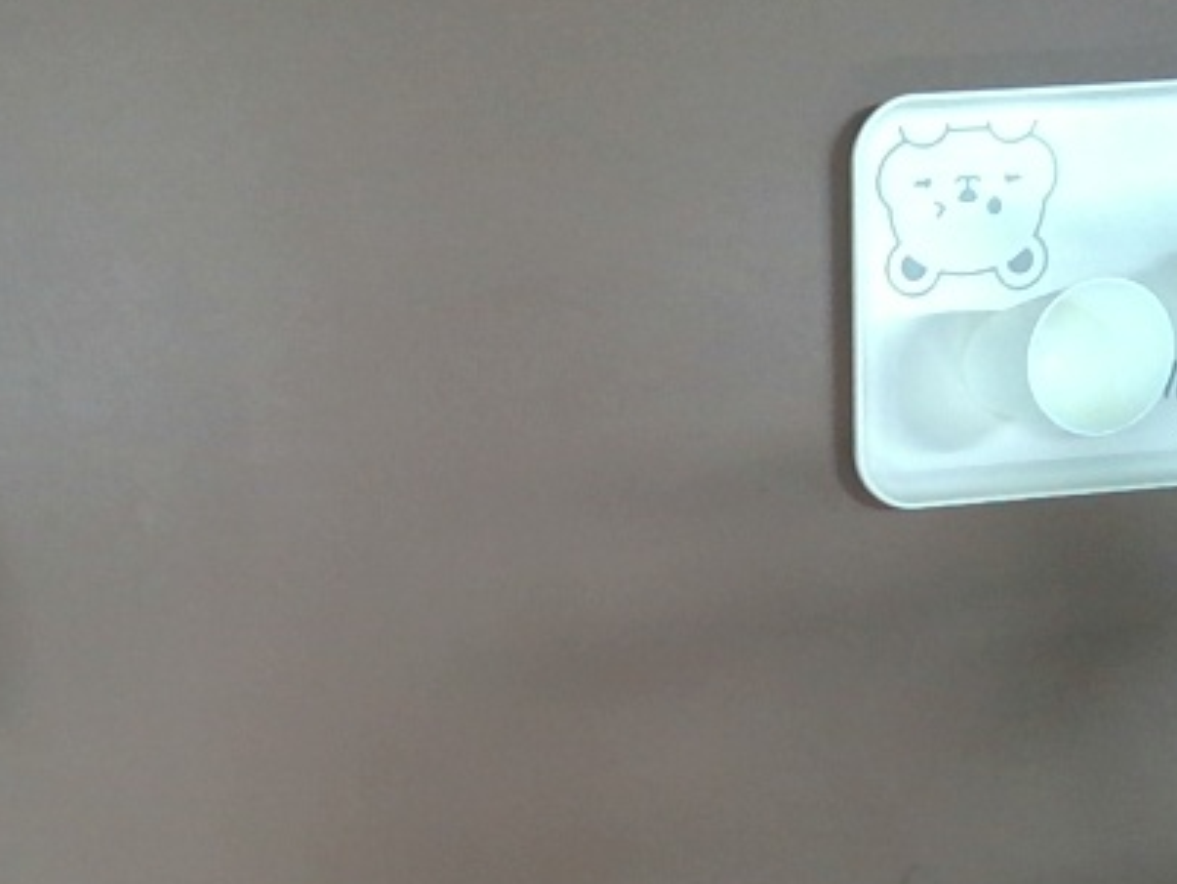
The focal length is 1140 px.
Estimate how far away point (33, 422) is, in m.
0.60
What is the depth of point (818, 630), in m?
0.66
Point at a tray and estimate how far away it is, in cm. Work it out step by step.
Position in the image: (1134, 180)
Edges: (1106, 86), (1129, 490)
Size in the image = √((1129 − 1106)² + (490 − 86)²) = 405 px
True size ≈ 22.3 cm
Depth = focal length × true size ÷ size in the image = 1140 × 22.3 ÷ 405 = 62.8 cm
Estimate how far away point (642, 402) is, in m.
0.62
